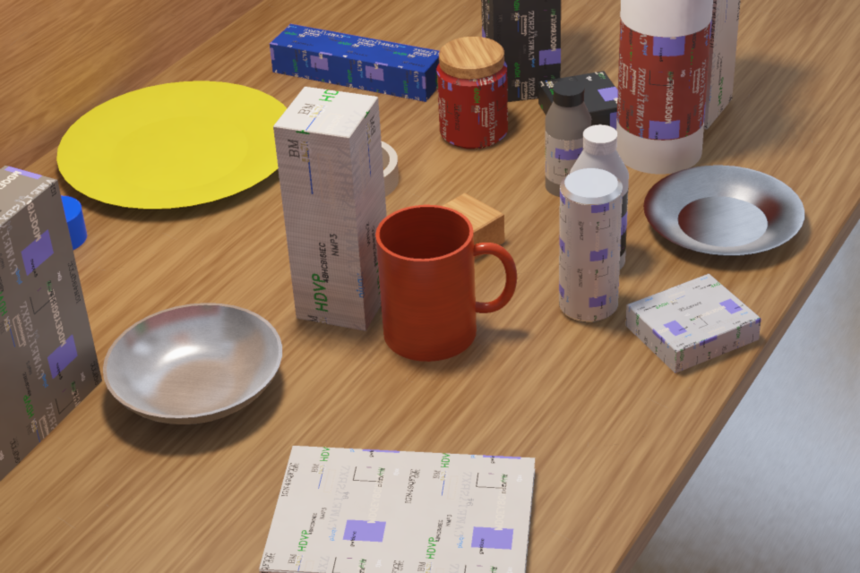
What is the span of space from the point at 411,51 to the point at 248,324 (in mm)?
480

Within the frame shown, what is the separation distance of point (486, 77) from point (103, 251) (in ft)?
1.374

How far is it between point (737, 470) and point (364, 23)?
820 mm

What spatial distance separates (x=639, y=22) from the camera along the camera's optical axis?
1.485 m

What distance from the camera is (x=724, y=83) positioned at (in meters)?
1.644

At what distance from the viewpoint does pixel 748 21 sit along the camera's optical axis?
1824 mm

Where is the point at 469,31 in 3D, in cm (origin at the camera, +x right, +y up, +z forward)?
(4.7, 29.9, 183.3)

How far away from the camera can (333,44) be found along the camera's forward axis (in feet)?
5.718

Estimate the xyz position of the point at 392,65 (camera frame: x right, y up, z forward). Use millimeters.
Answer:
(-40, 240, 1698)

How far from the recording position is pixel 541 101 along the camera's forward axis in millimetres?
1680

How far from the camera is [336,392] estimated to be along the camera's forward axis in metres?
1.329

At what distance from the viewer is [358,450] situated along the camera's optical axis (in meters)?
1.252

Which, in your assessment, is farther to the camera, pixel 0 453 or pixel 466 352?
pixel 466 352

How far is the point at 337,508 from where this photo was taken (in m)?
1.202

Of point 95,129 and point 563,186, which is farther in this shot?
point 95,129

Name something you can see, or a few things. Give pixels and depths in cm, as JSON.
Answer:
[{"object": "can", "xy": [589, 244], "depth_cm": 133.4}, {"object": "jar", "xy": [472, 92], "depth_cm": 158.0}]

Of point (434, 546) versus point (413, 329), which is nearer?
point (434, 546)

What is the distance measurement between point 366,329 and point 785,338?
1.161 meters
